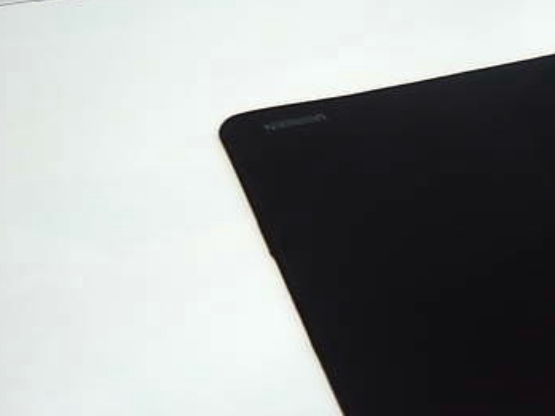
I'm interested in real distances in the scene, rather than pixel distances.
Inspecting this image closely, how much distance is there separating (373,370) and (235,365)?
51mm

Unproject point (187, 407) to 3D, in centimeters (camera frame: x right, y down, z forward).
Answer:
(-3.1, 6.9, 26.1)

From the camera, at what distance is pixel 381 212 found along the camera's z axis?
0.33 m

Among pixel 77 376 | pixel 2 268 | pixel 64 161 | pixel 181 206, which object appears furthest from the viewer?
pixel 64 161

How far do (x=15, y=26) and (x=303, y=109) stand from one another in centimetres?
24.8

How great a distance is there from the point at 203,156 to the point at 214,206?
0.146ft

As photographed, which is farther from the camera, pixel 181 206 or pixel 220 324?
pixel 181 206

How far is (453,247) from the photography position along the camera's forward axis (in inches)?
12.21

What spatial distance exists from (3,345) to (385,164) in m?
0.19

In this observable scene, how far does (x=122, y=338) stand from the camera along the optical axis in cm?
28.8

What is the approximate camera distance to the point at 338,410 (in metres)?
0.26

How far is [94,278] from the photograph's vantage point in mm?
317

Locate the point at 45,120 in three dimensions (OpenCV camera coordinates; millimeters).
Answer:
(-130, -50, 424)

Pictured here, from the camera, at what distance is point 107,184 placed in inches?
14.59

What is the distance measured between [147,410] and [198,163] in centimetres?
15.1

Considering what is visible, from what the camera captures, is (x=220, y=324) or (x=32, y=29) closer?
(x=220, y=324)

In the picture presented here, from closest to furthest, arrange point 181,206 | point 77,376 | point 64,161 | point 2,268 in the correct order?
point 77,376, point 2,268, point 181,206, point 64,161

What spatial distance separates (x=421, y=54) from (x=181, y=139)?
0.571 ft

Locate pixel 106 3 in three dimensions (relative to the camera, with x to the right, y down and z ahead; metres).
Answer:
(-0.130, -0.156, 0.562)

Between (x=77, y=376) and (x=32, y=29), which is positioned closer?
(x=77, y=376)

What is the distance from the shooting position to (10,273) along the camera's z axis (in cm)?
32.3

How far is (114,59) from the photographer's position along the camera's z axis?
48.3 centimetres

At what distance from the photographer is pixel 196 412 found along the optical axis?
0.851ft
